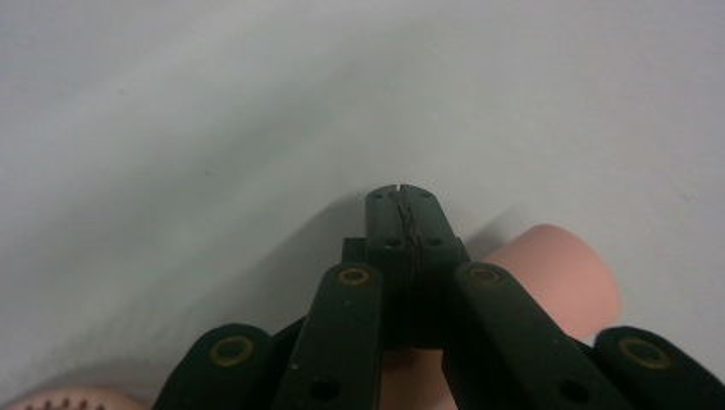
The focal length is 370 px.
Question: the pink handle at <559, 274> vs pixel <248, 183>, which is further away
Reply in plain English.
Answer: Pixel <248, 183>, by depth.

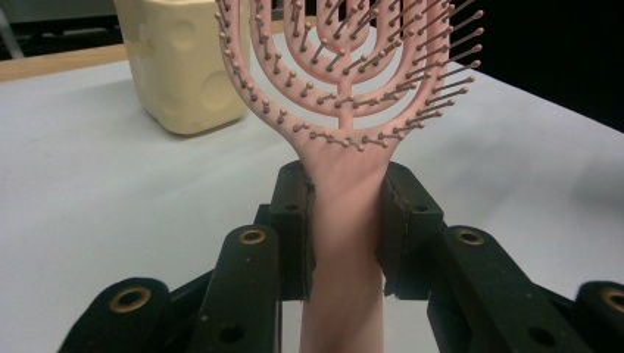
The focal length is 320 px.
Question: pixel <147, 46> vs the pink hairbrush at <346, 140>, which is further away
Reply in plain English.
Answer: Pixel <147, 46>, by depth.

